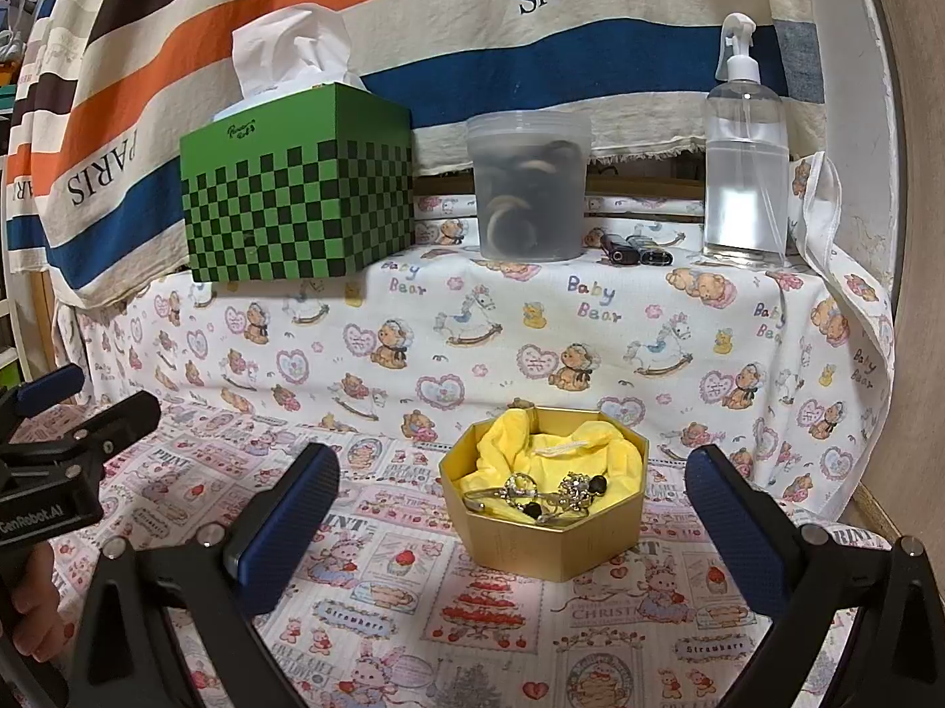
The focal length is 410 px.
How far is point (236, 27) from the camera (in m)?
0.249
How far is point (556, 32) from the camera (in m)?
0.275
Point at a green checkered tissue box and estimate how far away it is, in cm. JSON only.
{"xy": [297, 192], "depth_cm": 23.8}
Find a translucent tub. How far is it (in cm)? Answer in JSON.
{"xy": [526, 186], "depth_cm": 26.3}
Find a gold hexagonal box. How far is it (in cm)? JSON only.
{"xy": [549, 546], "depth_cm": 17.5}
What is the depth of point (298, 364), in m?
0.304
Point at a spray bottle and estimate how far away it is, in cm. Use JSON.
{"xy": [744, 158], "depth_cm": 25.8}
